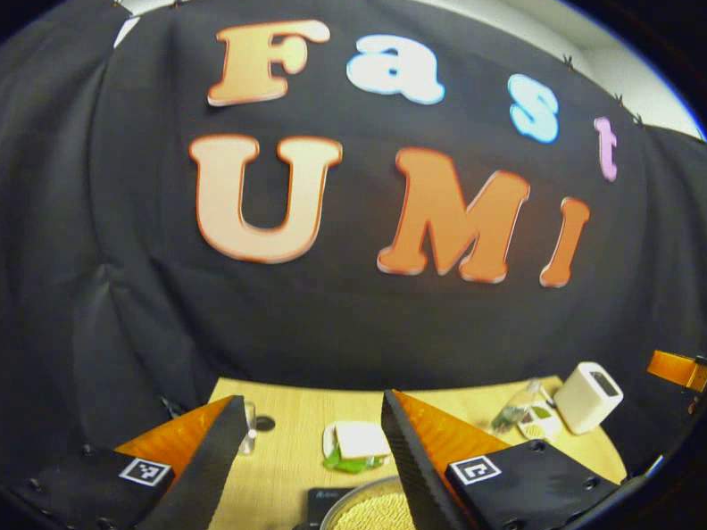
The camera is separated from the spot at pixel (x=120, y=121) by 0.438 m.
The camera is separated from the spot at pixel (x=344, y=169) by 0.563 m.
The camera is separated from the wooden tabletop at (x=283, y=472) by 0.401 m.
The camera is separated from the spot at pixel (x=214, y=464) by 0.084 m.
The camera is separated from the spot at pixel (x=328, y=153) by 0.548 m.
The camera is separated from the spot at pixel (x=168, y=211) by 0.566 m.
